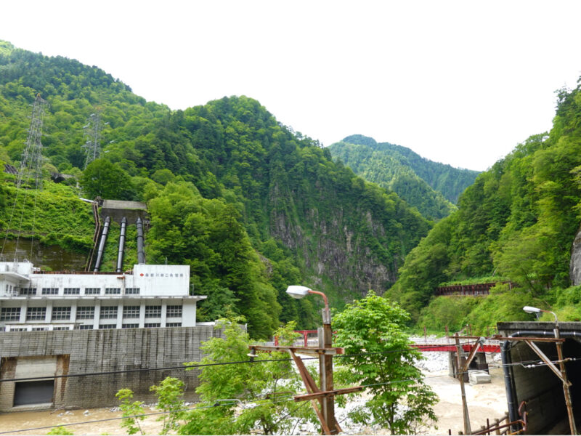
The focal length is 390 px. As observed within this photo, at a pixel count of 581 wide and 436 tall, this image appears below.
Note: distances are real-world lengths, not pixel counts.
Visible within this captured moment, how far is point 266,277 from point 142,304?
37.5 metres

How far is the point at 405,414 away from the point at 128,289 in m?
32.6

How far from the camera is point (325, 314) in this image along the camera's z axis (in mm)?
7839

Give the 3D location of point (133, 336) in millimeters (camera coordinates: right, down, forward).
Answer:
(-13070, 9874, 32920)

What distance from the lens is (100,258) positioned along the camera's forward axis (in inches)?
1950

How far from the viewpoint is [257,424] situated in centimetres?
1780

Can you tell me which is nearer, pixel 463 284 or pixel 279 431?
pixel 279 431

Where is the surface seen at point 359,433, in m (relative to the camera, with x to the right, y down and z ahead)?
(3.93, 12.30, 22.14)

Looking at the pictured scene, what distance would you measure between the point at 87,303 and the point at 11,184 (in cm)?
3026

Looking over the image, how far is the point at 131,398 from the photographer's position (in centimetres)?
3133

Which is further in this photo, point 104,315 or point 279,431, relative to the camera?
point 104,315

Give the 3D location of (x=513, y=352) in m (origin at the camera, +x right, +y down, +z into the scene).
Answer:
(10.49, 6.33, 18.01)

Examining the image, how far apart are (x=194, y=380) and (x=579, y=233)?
1384 inches

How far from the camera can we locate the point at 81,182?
223 ft

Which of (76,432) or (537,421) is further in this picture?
(76,432)

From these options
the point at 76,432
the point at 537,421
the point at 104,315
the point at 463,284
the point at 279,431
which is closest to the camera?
the point at 279,431

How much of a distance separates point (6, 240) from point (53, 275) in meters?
11.8

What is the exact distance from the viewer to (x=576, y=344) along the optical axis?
64.1 feet

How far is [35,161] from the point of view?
71.1 m

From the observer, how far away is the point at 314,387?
811 centimetres

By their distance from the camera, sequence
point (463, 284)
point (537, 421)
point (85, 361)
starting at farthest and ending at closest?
1. point (463, 284)
2. point (85, 361)
3. point (537, 421)

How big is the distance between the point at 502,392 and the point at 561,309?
7948 millimetres

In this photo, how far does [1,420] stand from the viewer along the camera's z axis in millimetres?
27938
